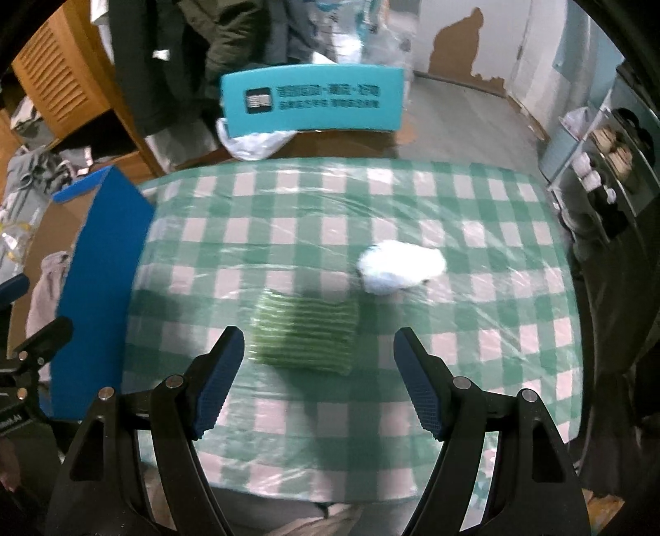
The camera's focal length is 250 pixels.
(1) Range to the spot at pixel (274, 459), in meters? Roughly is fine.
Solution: That's 0.19 m.
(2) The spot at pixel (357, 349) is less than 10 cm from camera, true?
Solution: No.
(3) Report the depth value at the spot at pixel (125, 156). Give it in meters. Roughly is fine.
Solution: 0.65 m, roughly.
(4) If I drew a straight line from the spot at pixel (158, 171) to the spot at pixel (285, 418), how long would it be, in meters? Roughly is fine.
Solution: 0.91 m
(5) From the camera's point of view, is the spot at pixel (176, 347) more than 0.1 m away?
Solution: Yes.
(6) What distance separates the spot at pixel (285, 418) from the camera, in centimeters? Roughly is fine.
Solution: 21 cm or so.
